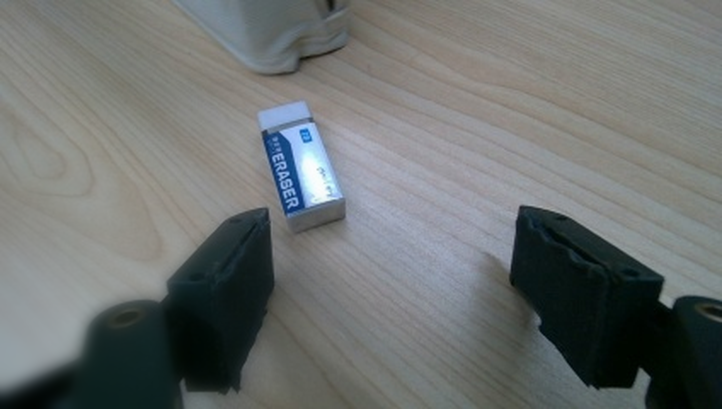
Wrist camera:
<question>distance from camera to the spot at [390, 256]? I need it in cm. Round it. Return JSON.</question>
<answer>{"value_cm": 11}</answer>
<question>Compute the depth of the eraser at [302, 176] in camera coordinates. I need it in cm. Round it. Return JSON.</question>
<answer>{"value_cm": 11}</answer>
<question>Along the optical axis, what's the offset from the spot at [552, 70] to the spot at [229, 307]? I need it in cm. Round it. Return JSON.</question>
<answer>{"value_cm": -8}</answer>
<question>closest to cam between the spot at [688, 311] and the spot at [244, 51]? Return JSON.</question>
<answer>{"value": "spot at [688, 311]"}</answer>
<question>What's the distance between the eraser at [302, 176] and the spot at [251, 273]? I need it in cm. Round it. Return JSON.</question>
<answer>{"value_cm": 4}</answer>
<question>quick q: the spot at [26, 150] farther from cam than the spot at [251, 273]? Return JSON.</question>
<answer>{"value": true}</answer>
